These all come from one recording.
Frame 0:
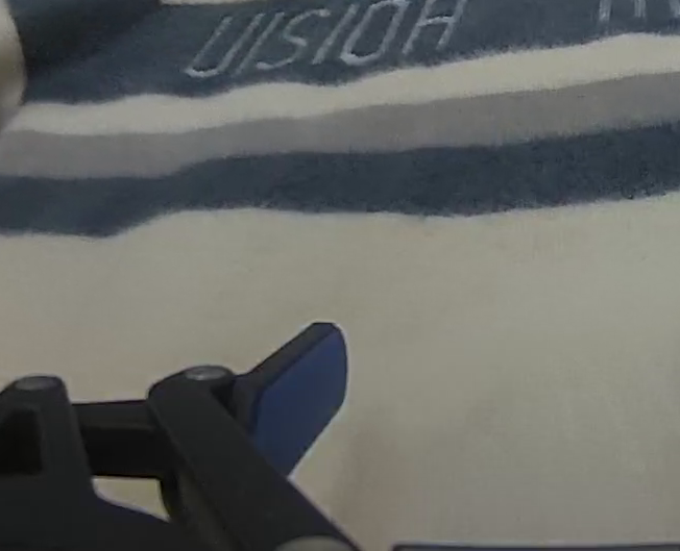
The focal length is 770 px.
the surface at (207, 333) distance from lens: 21.2 centimeters
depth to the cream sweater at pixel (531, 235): 20.0 centimeters
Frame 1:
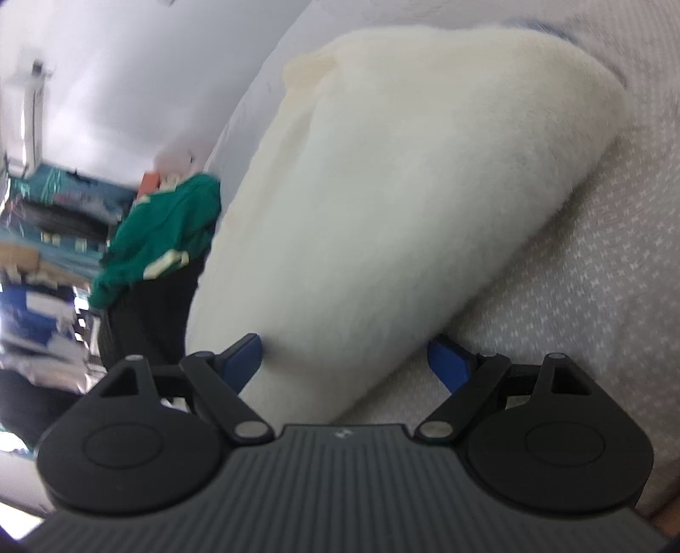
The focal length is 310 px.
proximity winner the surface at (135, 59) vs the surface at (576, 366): The surface at (576, 366)
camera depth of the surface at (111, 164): 174.3 centimeters
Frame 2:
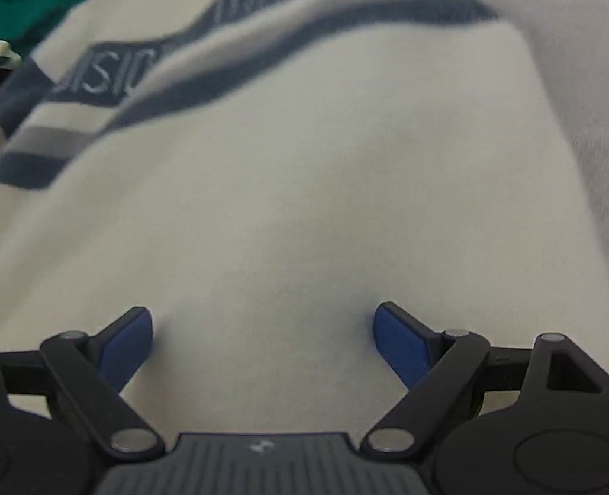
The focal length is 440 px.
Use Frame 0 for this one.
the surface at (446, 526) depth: 15.1 centimeters
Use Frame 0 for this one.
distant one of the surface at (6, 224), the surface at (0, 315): The surface at (6, 224)
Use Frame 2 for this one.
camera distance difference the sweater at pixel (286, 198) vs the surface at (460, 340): 9.1 centimeters
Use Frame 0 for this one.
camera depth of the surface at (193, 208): 25.6 centimeters
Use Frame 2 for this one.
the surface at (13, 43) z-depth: 42.8 centimeters
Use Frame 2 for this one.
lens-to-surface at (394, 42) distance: 21.4 centimeters
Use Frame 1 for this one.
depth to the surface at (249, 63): 146.1 centimeters
